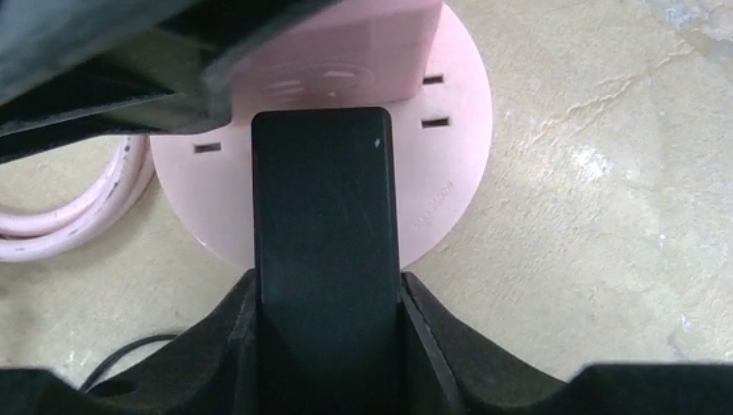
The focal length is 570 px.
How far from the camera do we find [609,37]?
0.196m

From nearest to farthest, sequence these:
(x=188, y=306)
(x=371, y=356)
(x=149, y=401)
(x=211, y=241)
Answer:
(x=149, y=401), (x=371, y=356), (x=211, y=241), (x=188, y=306)

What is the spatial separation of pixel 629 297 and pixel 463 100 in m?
0.085

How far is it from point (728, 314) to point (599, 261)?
43mm

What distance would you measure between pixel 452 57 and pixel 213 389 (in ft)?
0.400

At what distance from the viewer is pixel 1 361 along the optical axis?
18.6 cm

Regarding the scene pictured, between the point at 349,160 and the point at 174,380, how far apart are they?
0.189 feet

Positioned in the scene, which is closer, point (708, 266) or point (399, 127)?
point (399, 127)

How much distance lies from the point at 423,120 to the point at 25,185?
138mm

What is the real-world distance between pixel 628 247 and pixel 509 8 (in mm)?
89

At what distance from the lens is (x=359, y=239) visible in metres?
0.118

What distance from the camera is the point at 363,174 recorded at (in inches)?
4.68

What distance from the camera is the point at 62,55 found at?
40 millimetres

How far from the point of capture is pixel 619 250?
7.45 inches

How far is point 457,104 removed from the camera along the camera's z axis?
166 millimetres

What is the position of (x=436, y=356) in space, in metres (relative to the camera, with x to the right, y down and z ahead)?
(0.011, 0.024, 0.092)

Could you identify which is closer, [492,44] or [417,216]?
[417,216]

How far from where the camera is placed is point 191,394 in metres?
0.069

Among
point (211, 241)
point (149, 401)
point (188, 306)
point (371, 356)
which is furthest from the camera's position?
point (188, 306)

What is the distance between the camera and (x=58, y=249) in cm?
18.6

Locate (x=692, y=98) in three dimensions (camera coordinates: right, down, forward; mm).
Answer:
(109, -37, 194)

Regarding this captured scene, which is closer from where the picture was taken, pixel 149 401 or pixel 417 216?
pixel 149 401

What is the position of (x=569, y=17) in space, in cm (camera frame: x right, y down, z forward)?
(7.0, -6.5, 19.7)
